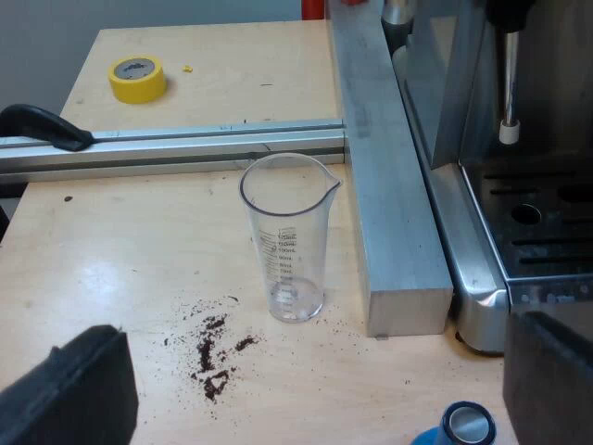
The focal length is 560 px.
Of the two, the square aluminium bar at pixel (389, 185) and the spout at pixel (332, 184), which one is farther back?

square aluminium bar

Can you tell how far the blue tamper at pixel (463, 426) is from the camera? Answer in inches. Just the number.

10.4

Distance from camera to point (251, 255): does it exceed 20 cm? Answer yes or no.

yes

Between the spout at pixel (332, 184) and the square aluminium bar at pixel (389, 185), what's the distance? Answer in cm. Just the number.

9.5

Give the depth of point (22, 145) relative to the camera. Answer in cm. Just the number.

50.1

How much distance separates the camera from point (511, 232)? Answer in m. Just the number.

0.366

